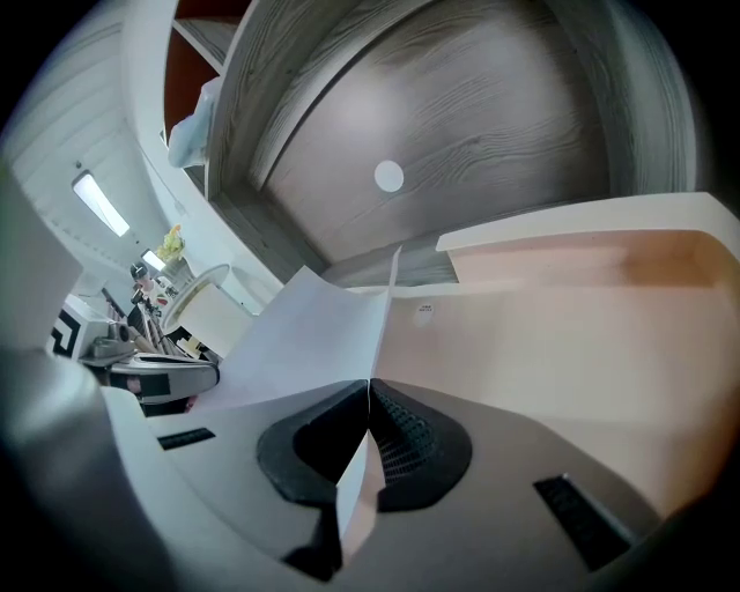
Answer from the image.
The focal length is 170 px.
the depth at point (399,176), in m?
Answer:
0.232 metres
what depth is point (415,316) at
Answer in m.
Answer:
0.164 metres
What distance is point (470,263) from the camera at, in m?
Answer:
0.134 metres
Find the distance between point (268,152) and the camera. Answer in m.
Answer:
0.266 metres
Checking: how far is point (422,241) from my camera right now, in m?
Answer:
0.273 metres
I want to know how far point (531,289) is from the camera. Answer in m.
Answer:
0.107 metres
how far apart point (531,289) and point (415,316)
Answer in m.
Answer:
0.103 metres
